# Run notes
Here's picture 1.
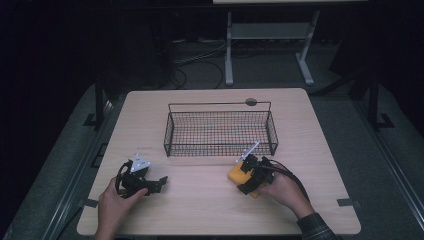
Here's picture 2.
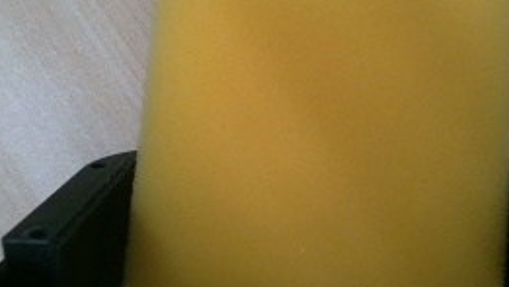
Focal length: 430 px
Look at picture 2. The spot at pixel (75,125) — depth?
around 4.3 inches
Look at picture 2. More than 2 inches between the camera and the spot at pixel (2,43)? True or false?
true
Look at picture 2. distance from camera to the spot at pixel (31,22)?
around 4.4 inches
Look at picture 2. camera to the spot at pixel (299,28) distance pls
around 2.8 inches
